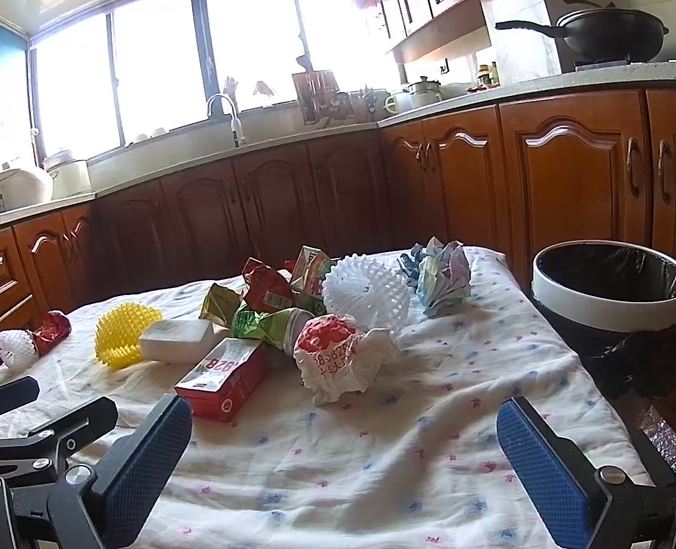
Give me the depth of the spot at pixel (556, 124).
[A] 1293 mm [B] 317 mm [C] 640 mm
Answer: C
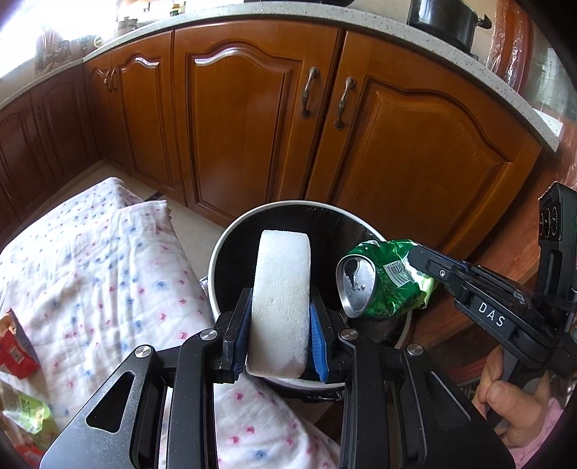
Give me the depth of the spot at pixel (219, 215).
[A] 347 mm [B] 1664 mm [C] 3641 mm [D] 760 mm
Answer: D
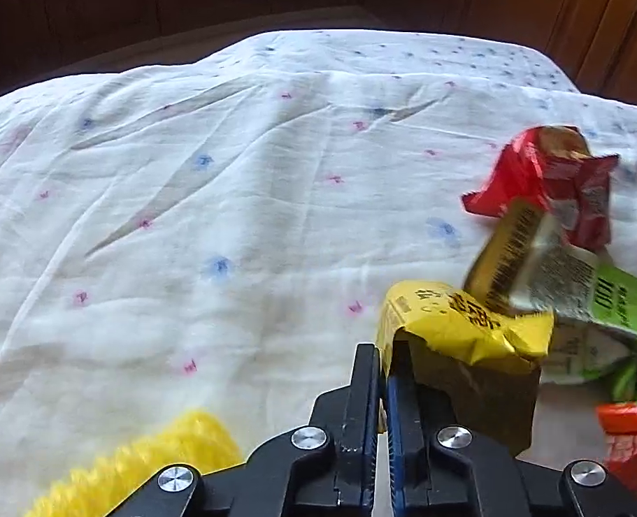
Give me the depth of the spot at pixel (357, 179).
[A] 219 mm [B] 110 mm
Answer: A
